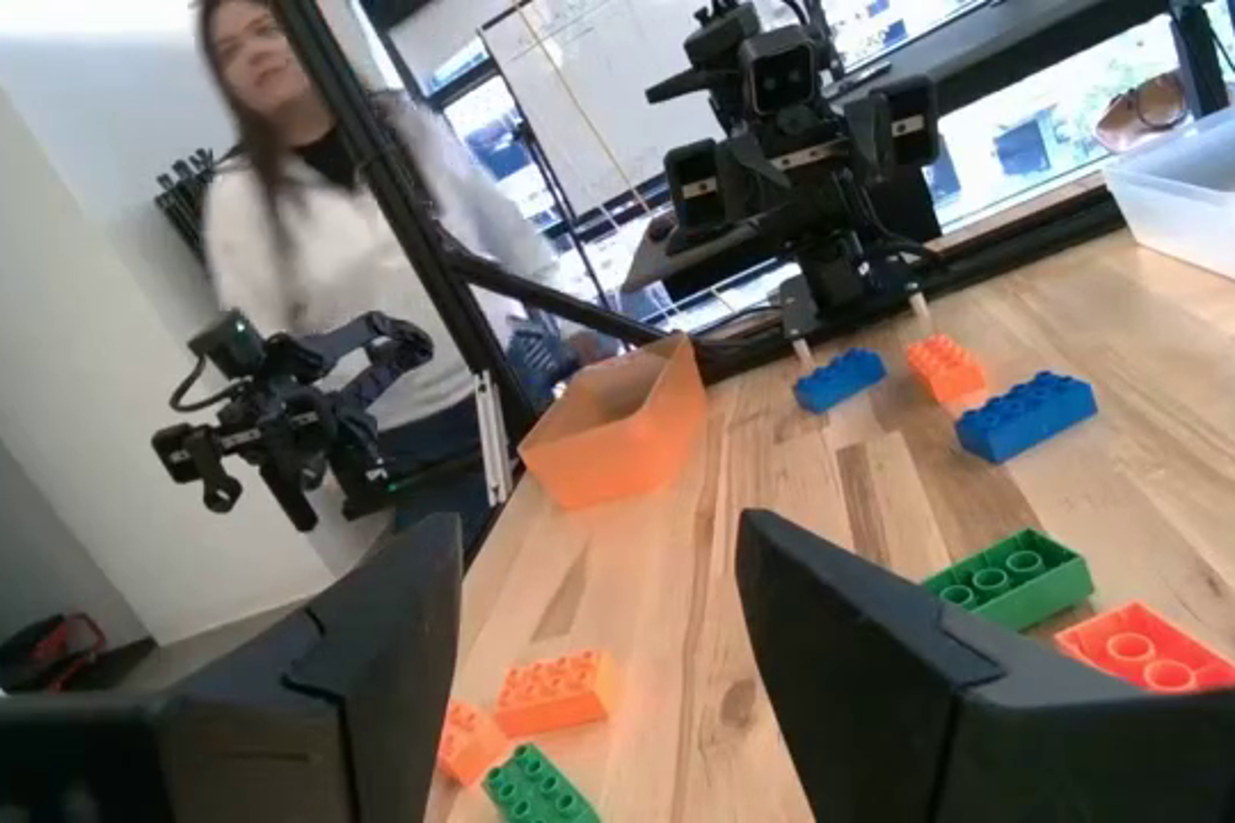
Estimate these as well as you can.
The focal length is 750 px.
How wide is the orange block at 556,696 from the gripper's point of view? Around 1.4 in.
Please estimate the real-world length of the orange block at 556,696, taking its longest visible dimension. Around 2.6 in.
